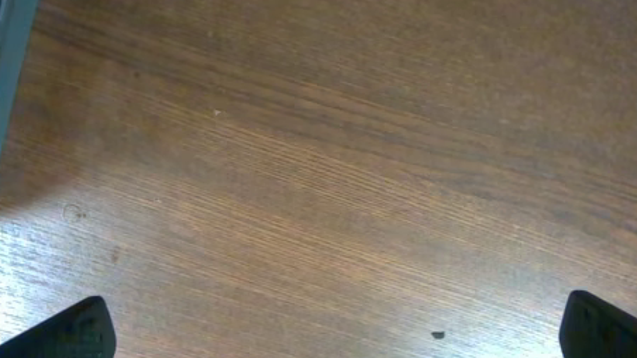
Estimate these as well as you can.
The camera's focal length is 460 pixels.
**Question:** Is it more than 40 cm from the camera to point x=592, y=54?
**Answer:** no

**Question:** How far does point x=378, y=251 lie from the point of view of this shot? Answer in a sentence.
**Answer:** In camera coordinates, point x=378, y=251 has a depth of 28.8 cm.

**Question:** If you measured straight from point x=592, y=54 to point x=323, y=92 with a ruler, what would you get? Answer in a sentence.
**Answer:** Going straight from point x=592, y=54 to point x=323, y=92 covers 16.6 cm.

**Question:** Can you measure point x=493, y=286 to point x=213, y=128? Answer in a sentence.
**Answer:** In the real scene, point x=493, y=286 and point x=213, y=128 are separated by 20.2 cm, point to point.

**Question:** Estimate depth: point x=327, y=120. Answer in a sentence.
**Answer:** From the viewpoint of this photo, point x=327, y=120 is 27.7 cm away.

**Question:** How far away does point x=323, y=92 sit from the point where this was shot? Answer in a sentence.
**Answer:** In camera coordinates, point x=323, y=92 has a depth of 27.5 cm.

